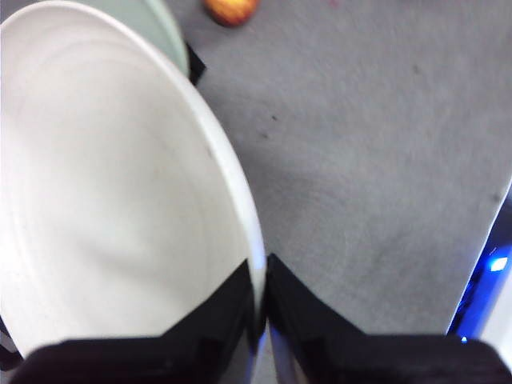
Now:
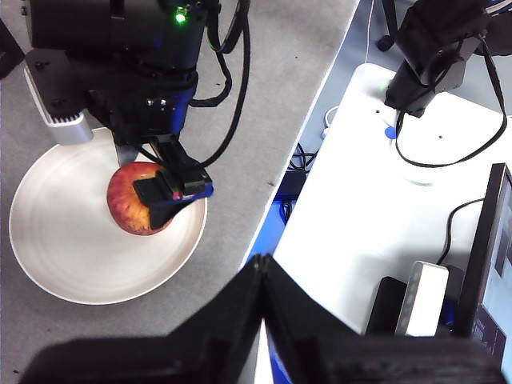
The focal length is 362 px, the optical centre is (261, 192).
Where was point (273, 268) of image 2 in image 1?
on the gripper
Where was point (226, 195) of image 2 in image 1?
[435, 215]
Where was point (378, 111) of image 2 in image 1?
out of view
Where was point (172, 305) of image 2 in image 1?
hidden
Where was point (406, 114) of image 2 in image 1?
out of view
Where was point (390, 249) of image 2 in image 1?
out of view
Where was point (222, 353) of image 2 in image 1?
on the gripper
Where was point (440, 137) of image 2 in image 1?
out of view
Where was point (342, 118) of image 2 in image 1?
out of view
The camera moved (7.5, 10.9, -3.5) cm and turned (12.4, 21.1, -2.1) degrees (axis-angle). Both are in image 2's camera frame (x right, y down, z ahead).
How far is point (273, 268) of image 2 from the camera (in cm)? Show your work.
Match in image 1: it moves with the camera, so can't triangulate
Depth ~ 11.7 cm
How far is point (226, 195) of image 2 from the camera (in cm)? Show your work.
Match in image 1: (435, 215)
Lens distortion: small
Without the rotation = (435, 215) rotated by (-12.4, -21.1, 2.1) degrees = (291, 294)
Parallax in y = 294 - 195 = 99 px
Pixels from centre = 294 - 192 = 102 px
Depth = (focal length * move down - pixels from centre * move ahead) / parallax = (362 * 10.9 - 102 * (-3.5)) / 99 = (3945.8 - (-357)) / 99 = 4302.8 / 99 = 43.5 cm
